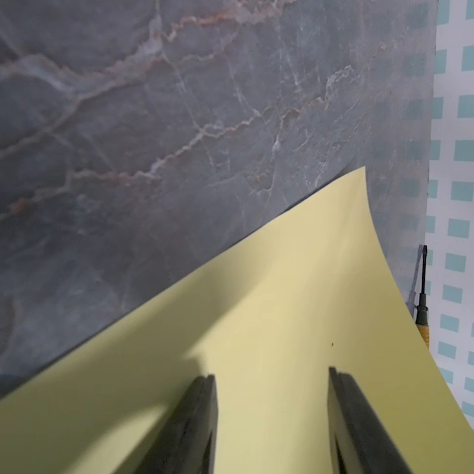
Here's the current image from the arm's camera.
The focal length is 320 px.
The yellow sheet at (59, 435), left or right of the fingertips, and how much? Maybe 4.0 centimeters to the left.
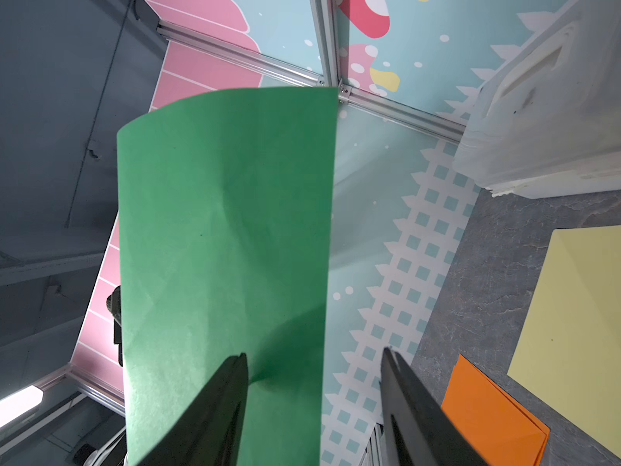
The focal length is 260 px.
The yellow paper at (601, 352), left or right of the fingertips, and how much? Maybe 27.5 centimeters to the right.
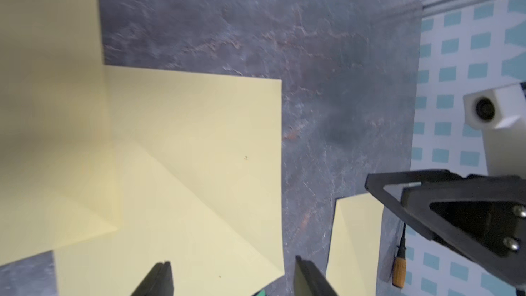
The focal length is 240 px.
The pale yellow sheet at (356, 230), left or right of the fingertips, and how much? Maybe 19.8 centimeters to the right.
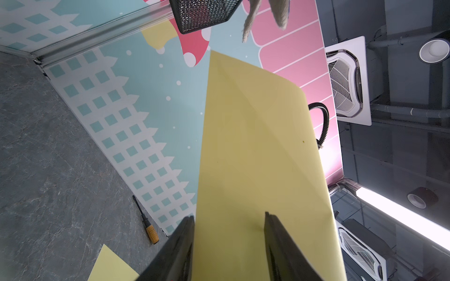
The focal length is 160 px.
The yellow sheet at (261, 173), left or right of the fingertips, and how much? Maybe 2.4 centimeters to the right.
